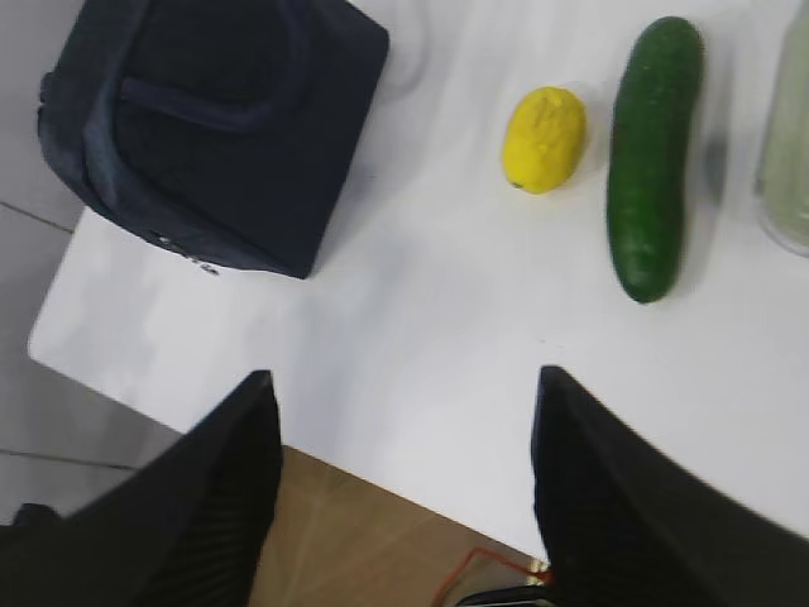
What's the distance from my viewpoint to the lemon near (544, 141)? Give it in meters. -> 0.376 m
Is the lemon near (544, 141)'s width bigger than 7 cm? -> no
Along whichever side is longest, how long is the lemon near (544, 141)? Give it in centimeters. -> 6.8 cm
